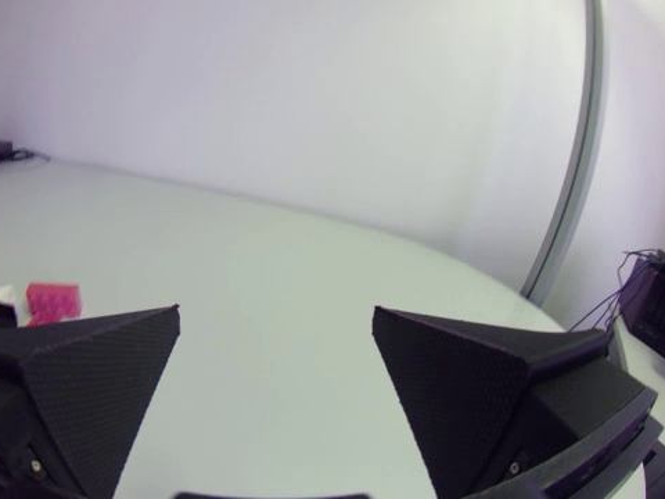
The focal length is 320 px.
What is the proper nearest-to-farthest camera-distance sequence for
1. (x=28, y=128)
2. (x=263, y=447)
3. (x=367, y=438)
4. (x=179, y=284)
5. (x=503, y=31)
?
(x=263, y=447), (x=367, y=438), (x=179, y=284), (x=503, y=31), (x=28, y=128)

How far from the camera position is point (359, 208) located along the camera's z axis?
79.9 cm

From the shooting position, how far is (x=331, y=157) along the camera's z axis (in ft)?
2.442

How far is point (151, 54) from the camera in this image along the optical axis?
609 millimetres

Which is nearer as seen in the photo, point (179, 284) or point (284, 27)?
point (179, 284)

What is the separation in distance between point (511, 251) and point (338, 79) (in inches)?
27.25

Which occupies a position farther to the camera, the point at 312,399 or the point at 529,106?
the point at 529,106

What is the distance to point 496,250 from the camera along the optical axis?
2.799 ft

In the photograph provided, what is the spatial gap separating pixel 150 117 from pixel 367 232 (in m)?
0.644

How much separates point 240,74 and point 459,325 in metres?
0.766

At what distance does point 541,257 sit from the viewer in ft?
2.050

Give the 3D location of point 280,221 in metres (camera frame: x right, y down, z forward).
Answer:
(-0.112, -0.062, 0.677)

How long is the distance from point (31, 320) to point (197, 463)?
20.8cm

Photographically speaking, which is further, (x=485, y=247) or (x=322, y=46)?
(x=485, y=247)

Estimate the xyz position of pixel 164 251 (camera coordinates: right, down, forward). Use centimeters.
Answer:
(-25.2, 0.5, 42.8)

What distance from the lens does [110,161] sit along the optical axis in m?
0.723

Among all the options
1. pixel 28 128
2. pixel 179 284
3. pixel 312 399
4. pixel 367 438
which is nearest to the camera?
pixel 367 438

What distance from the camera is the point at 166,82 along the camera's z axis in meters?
0.647

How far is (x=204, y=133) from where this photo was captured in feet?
2.327

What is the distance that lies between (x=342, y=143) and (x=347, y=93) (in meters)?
0.123

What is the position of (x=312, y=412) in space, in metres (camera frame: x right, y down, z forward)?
(-0.013, 0.146, 0.257)

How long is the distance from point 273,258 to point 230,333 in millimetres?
203

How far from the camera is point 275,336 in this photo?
33.8cm
